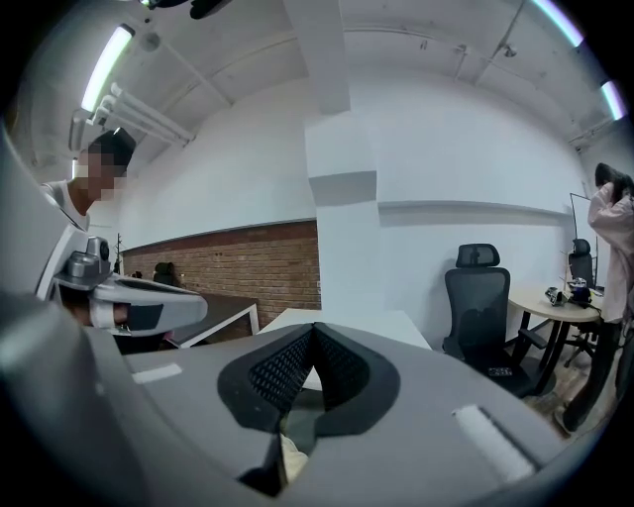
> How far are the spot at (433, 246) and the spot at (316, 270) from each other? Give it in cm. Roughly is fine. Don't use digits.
ninety-six centimetres
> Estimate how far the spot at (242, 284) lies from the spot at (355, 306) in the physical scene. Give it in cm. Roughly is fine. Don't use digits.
one hundred five centimetres
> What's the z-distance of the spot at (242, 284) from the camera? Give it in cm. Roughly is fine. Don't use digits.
one hundred thirty-three centimetres
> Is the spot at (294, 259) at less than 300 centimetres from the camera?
yes
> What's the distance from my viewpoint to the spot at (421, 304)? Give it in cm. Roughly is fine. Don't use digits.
one hundred two centimetres
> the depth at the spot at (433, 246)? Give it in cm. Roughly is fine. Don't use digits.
one hundred centimetres
